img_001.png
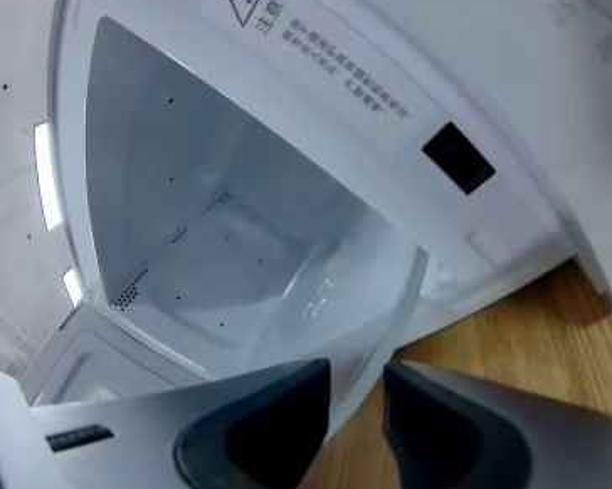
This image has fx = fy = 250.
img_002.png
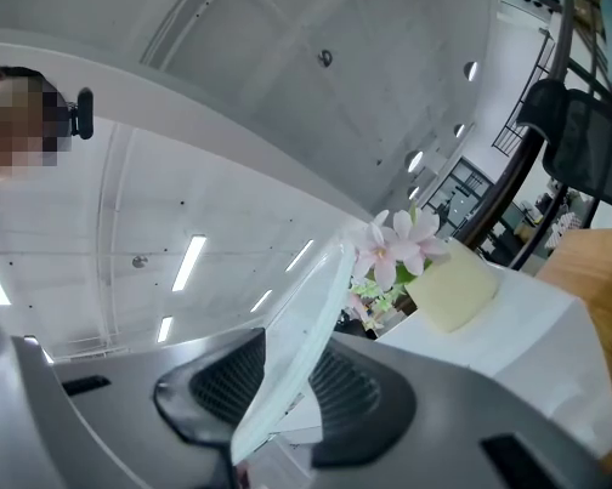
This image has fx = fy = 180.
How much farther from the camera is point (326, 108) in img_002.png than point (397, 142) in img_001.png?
191.3 centimetres
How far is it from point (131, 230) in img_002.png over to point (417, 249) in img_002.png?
288.0 centimetres
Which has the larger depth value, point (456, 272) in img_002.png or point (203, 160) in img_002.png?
point (203, 160) in img_002.png
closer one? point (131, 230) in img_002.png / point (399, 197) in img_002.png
point (131, 230) in img_002.png
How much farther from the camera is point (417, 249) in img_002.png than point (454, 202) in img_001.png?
8.6 centimetres
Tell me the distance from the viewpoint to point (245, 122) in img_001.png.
32.0 centimetres
